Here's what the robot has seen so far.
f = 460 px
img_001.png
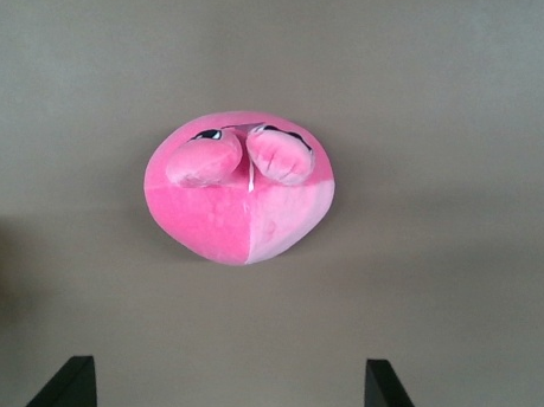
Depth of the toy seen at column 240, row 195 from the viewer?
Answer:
~14.8 inches.
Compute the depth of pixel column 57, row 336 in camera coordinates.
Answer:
~21.8 inches.
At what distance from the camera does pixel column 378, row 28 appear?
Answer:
~19.6 inches.
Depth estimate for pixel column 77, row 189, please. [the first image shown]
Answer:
~20.4 inches.
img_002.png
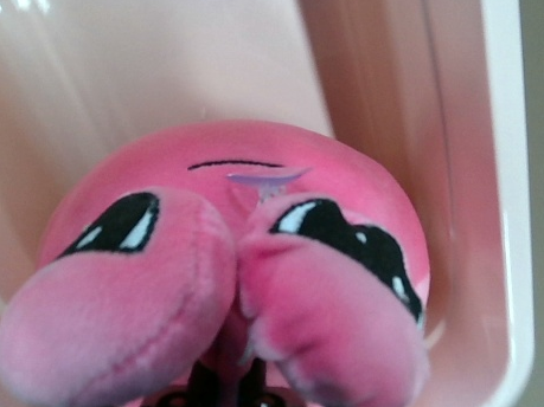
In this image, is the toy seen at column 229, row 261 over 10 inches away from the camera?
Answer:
No.
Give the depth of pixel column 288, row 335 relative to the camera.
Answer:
~4.5 inches.
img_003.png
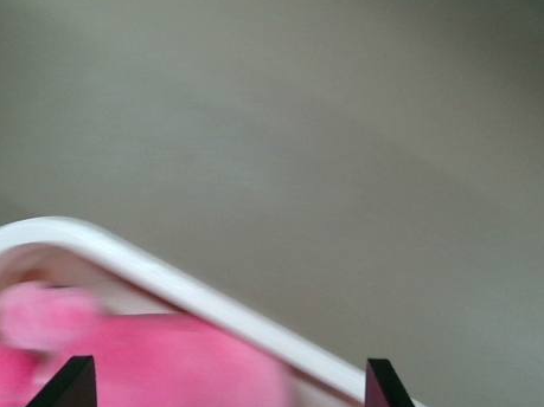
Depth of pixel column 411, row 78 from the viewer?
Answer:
~17.3 inches.
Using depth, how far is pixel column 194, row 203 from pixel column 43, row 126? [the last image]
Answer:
~5.8 inches.
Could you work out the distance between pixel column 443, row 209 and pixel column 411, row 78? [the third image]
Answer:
~5.1 inches.
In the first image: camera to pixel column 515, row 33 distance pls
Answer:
~19.9 inches.
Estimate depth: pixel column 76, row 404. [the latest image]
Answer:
~5.3 inches.
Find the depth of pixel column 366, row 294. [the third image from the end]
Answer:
~22.0 inches.
